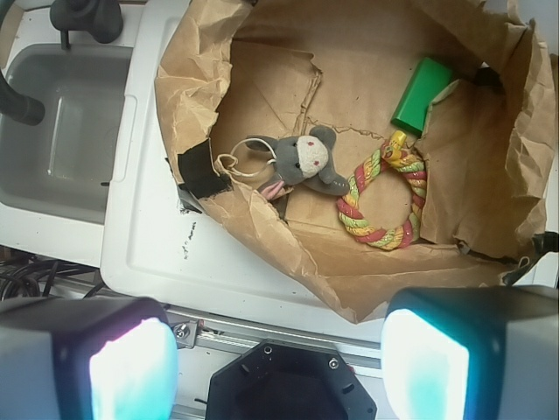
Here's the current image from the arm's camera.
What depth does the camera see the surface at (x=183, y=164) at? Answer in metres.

That's 0.152 m.

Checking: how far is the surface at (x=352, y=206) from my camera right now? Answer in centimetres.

The depth is 24.8 cm.

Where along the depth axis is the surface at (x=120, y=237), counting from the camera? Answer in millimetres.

I'd say 272 mm.

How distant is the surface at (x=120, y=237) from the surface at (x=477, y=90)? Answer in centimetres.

roughly 35.5 cm

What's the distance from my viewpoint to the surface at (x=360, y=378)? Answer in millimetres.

About 263 mm.

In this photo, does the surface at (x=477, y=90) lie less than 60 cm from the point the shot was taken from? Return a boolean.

True

